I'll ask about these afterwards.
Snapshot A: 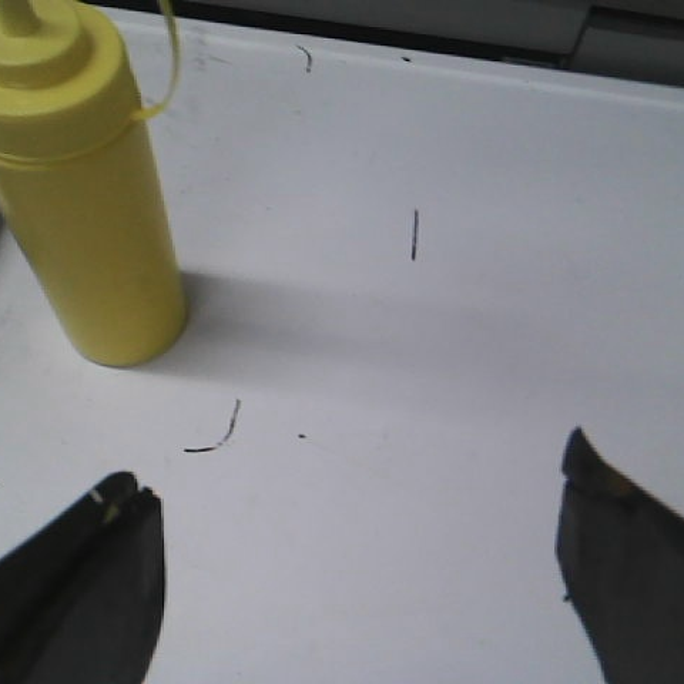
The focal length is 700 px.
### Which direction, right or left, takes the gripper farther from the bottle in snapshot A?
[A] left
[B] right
[B] right

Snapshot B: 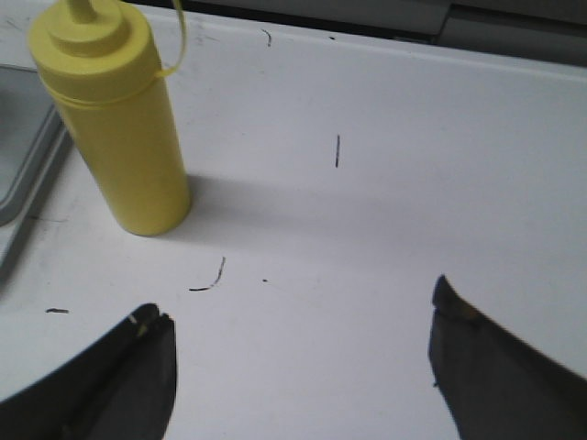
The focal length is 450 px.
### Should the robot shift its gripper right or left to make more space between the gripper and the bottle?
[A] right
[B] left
[A] right

